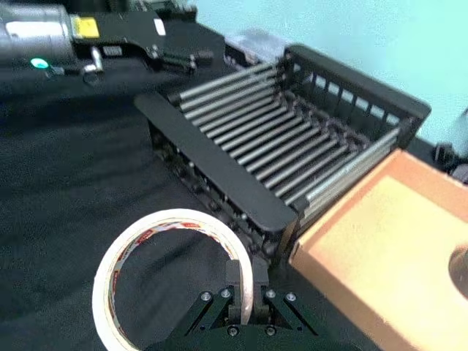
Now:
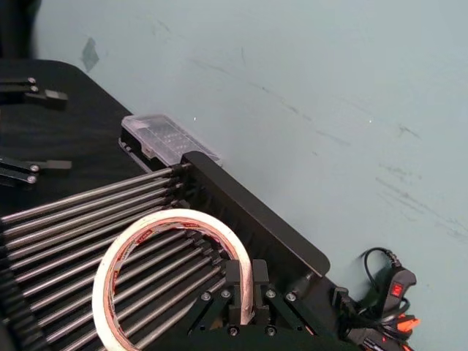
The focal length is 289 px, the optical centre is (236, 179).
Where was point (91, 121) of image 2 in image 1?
[197, 47]
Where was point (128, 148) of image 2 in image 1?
[233, 61]
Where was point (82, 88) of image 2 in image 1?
[182, 24]
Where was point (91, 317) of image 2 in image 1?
[241, 164]
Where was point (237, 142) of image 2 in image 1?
[330, 34]
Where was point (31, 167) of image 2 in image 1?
[190, 57]
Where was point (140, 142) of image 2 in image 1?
[243, 51]
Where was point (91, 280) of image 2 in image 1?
[234, 144]
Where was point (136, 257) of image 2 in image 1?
[261, 130]
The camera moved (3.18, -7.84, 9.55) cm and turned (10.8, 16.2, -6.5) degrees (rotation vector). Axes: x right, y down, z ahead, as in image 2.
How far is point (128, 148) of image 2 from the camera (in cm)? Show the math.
Match in image 1: (233, 61)
Lens distortion: small
Without the rotation = (233, 61) rotated by (-10.8, -16.2, 6.5) degrees = (162, 114)
Parallax in x = 162 - 128 = 34 px
Pixels from centre = 162 - 236 = -74 px
Depth = (focal length * move right - pixels from centre * move ahead) / parallax = (289 * 3.18 - (-74) * 9.55) / 34 = (919.02 - (-706.7)) / 34 = 1625.72 / 34 = 47.8 cm
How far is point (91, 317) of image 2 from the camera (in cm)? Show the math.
Match in image 1: (241, 164)
Lens distortion: small
Without the rotation = (241, 164) rotated by (-10.8, -16.2, 6.5) degrees = (156, 215)
Parallax in y = 215 - 317 = -102 px
Pixels from centre = 215 - 179 = 36 px
Depth = (focal length * move down - pixels from centre * move ahead) / parallax = (289 * (-7.84) - 36 * 9.55) / (-102) = (-2265.76 - 343.8) / (-102) = -2609.56 / (-102) = 25.6 cm
